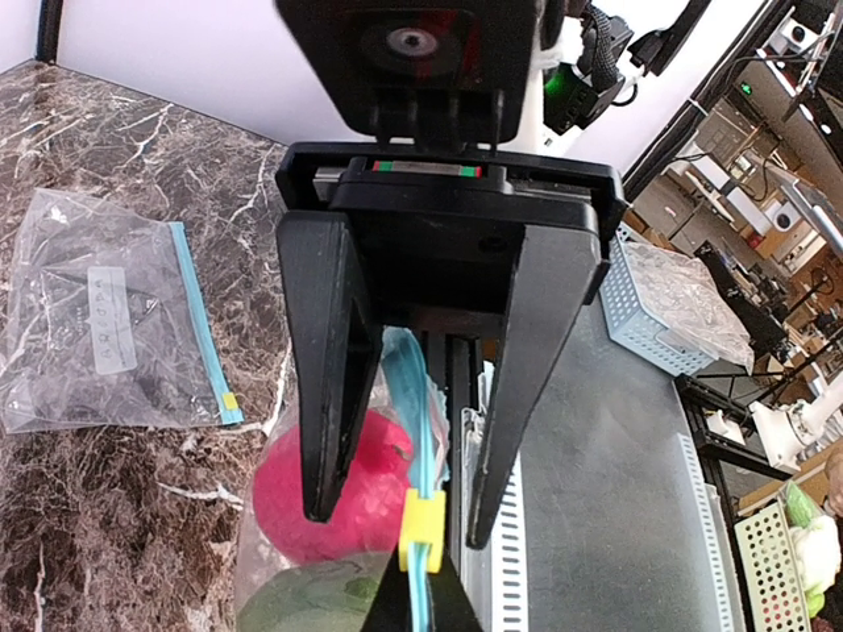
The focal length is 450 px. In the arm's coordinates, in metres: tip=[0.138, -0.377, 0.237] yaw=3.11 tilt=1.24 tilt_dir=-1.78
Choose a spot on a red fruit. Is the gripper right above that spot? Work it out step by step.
Red fruit: at (364, 523)
Spot straight below the gripper: (260, 622)
Gap right in the image ≈ 0.004 m
Gap up in the image ≈ 0.024 m
Image right, in the arm's axes = (cos(yaw), sin(yaw)) = (cos(3.11), sin(3.11)) = (-1.000, 0.032)
Image up, in the arm's axes = (-sin(yaw), cos(yaw)) = (-0.032, -1.000)
Move = gap right × image right + gap up × image up = 0.004 × (-1.000, 0.032) + 0.024 × (-0.032, -1.000) = (-0.005, -0.024) m
New position = tip + move = (0.138, -0.377) + (-0.005, -0.024) = (0.133, -0.401) m
Distance to move = √((-0.005)² + (-0.024)²) = 0.025 m
Lined up (within 0.02 m)? 0.025 ≥ 0.02, so no
